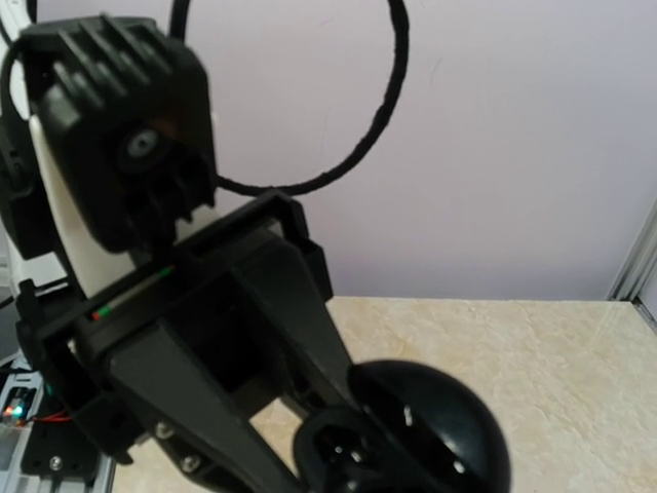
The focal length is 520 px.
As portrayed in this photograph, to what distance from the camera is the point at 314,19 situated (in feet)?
1.721

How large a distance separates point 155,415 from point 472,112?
1.852ft

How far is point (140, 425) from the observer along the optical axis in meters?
0.160

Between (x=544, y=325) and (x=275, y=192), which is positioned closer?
(x=275, y=192)

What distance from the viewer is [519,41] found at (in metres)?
0.558

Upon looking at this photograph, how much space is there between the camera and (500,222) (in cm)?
70.8

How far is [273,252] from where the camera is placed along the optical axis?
0.156 meters

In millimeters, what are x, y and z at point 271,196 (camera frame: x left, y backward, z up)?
(18, -180, 17)

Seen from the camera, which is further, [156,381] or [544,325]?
[544,325]

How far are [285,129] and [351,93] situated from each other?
0.086m

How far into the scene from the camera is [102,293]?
15.4 centimetres

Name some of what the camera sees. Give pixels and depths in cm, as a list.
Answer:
- lid (447,421): 10.2 cm

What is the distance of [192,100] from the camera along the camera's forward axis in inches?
4.15

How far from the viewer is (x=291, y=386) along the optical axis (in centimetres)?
16.4

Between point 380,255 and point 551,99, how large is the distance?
30.5 centimetres

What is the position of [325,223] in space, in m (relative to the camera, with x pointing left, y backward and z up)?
(-0.003, -0.680, 0.031)

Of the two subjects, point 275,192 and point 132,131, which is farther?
point 275,192

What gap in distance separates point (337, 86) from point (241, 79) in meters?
0.106
